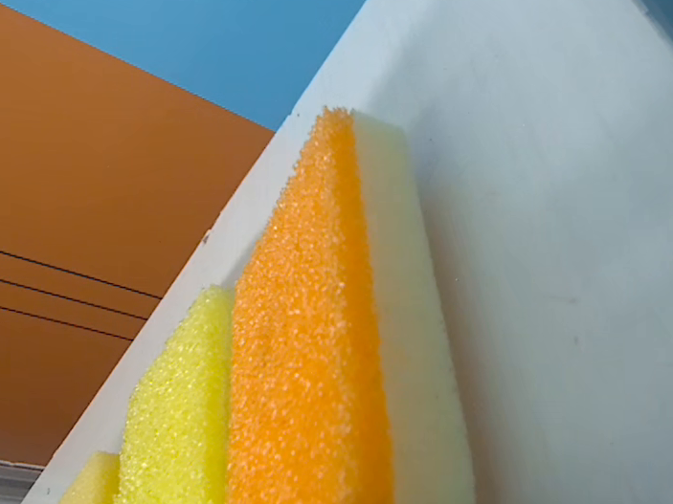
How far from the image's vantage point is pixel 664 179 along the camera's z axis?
0.100 metres

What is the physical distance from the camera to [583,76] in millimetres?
122

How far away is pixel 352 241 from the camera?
12.3cm

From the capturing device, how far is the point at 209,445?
0.581 feet

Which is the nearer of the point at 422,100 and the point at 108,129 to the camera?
the point at 422,100

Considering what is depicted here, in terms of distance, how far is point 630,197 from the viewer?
10.5 centimetres

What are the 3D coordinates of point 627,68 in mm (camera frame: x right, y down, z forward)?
(54, -32, 113)

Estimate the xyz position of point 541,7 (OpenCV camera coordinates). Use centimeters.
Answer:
(4.6, -5.1, 13.8)

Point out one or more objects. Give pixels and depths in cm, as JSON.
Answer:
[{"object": "orange sponge", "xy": [304, 361], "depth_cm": 12.5}]

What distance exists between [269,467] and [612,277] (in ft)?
0.235

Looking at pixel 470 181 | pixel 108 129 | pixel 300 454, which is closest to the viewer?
pixel 300 454

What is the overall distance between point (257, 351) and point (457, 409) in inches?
2.22

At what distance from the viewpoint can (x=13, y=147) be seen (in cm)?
40.8

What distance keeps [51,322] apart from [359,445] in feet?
1.699

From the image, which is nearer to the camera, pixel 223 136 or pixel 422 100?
pixel 422 100

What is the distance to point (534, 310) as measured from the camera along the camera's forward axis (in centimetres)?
11.6

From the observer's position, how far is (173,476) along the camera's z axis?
0.188m

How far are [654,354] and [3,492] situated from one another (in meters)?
0.852
